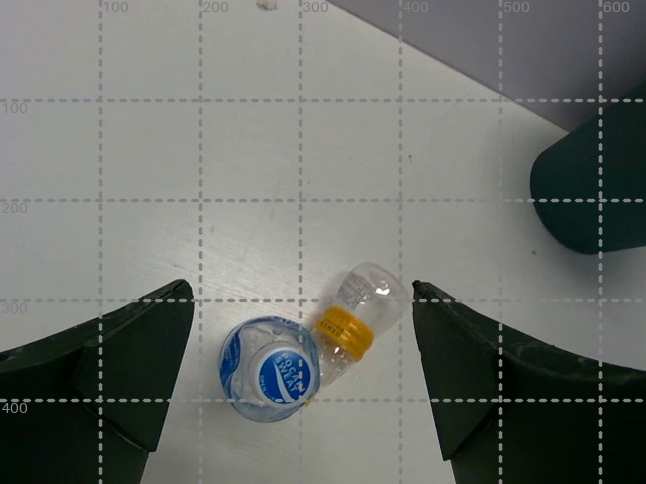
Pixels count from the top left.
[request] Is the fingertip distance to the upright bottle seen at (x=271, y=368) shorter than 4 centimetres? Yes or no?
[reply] no
